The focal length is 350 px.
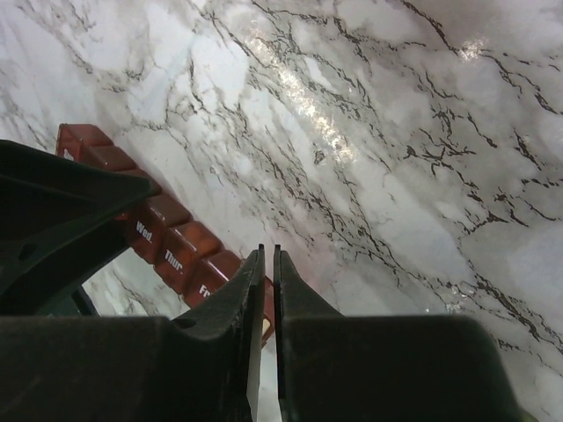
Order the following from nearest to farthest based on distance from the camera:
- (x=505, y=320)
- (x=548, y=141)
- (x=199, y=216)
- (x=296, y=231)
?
1. (x=548, y=141)
2. (x=505, y=320)
3. (x=296, y=231)
4. (x=199, y=216)

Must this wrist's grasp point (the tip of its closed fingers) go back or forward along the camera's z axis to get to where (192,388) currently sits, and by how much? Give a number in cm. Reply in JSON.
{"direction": "back", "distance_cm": 9.8}

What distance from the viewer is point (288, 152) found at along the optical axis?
17.6 cm

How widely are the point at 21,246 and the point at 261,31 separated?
0.147 metres

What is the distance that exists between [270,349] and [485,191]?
0.507 ft

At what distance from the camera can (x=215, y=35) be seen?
18.1 cm

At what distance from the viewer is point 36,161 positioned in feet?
0.601

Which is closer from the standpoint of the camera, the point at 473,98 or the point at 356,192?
the point at 473,98

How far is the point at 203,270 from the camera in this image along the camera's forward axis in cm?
19.9

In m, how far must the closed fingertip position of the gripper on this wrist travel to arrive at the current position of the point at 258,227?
0.051

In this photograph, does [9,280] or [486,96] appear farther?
[9,280]

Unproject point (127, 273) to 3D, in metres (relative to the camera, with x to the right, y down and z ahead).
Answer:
(-0.128, 0.050, 0.281)

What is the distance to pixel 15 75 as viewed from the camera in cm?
29.2

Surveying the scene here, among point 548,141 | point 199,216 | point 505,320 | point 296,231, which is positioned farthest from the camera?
point 199,216

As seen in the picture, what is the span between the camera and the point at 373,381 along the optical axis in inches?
1.18

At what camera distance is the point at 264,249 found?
19.0cm

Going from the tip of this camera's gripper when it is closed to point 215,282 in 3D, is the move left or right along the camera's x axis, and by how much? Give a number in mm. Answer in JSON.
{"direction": "left", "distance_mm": 32}

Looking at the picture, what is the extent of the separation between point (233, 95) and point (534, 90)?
5.25 inches

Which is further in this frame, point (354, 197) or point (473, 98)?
point (354, 197)

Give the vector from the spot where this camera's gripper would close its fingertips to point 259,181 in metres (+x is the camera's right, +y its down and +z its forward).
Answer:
(-0.007, -0.037, 0.041)

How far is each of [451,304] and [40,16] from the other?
332 millimetres

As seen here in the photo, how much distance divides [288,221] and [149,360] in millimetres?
152

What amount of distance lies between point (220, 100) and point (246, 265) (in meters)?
0.106

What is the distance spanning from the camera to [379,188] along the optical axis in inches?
6.18

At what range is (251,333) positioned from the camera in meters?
0.104

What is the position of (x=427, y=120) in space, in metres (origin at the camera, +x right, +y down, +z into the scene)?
(0.059, -0.038, 0.139)

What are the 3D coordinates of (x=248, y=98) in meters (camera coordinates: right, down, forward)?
(-0.018, -0.060, 0.180)
